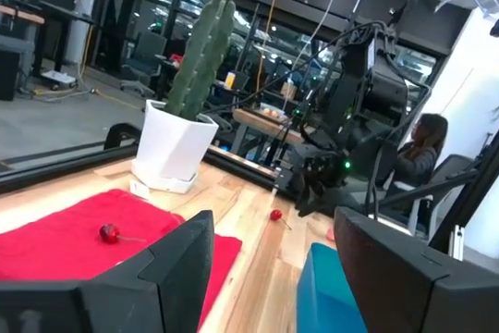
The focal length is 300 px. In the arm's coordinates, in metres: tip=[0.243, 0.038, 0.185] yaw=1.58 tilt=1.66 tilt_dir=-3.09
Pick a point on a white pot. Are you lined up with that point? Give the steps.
White pot: at (175, 141)
Where the gripper would land if it went straight down: below the image
Gap right in the image: about -0.113 m
Gap up in the image: about 0.418 m
Image right, in the arm's axes = (cos(yaw), sin(yaw)) = (cos(1.58), sin(1.58)) = (-0.009, 1.000)
Image up, in the arm's axes = (-sin(yaw), cos(yaw)) = (-1.000, -0.009)
Move = gap right * image right + gap up * image up = -0.113 * (-0.009, 1.000) + 0.418 * (-1.000, -0.009) = (-0.417, -0.117) m
New position = tip + move = (0.243, 0.038) + (-0.417, -0.117) = (-0.174, -0.079) m
Distance to move = sqrt((-0.417)^2 + (-0.117)^2) = 0.433 m
Lined up (within 0.02 m)? 0.433 >= 0.02, so no
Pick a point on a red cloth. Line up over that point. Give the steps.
Red cloth: at (54, 250)
Where the gripper would land if it went straight down: below the image
Gap right in the image: about -0.161 m
Gap up in the image: about 0.188 m
Image right, in the arm's axes = (cos(yaw), sin(yaw)) = (cos(1.58), sin(1.58)) = (-0.009, 1.000)
Image up, in the arm's axes = (-sin(yaw), cos(yaw)) = (-1.000, -0.009)
Move = gap right * image right + gap up * image up = -0.161 * (-0.009, 1.000) + 0.188 * (-1.000, -0.009) = (-0.187, -0.163) m
New position = tip + move = (0.243, 0.038) + (-0.187, -0.163) = (0.056, -0.125) m
Distance to move = sqrt((-0.187)^2 + (-0.163)^2) = 0.248 m
Lined up before moving (within 0.02 m)? 0.248 >= 0.02, so no
